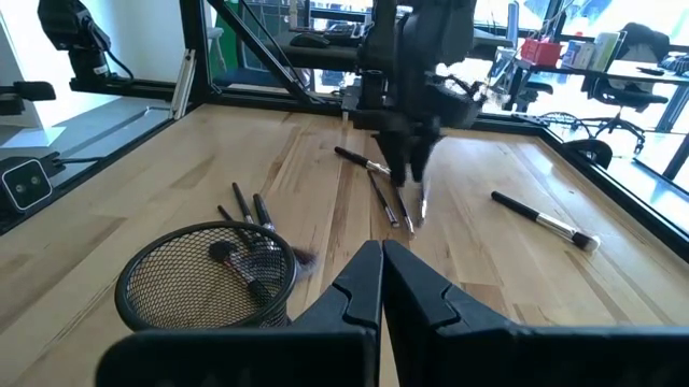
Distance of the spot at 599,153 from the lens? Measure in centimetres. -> The spot at 599,153 sits about 62.9 cm away.
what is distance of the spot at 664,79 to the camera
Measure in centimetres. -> Around 212.0 cm.
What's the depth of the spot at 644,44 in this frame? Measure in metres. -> Estimated at 2.942 m.
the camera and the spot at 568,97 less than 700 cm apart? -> Yes.
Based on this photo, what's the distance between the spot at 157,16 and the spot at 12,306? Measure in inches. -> About 132.6 in, straight-line.
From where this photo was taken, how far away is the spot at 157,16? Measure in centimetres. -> About 290.7 cm from the camera.
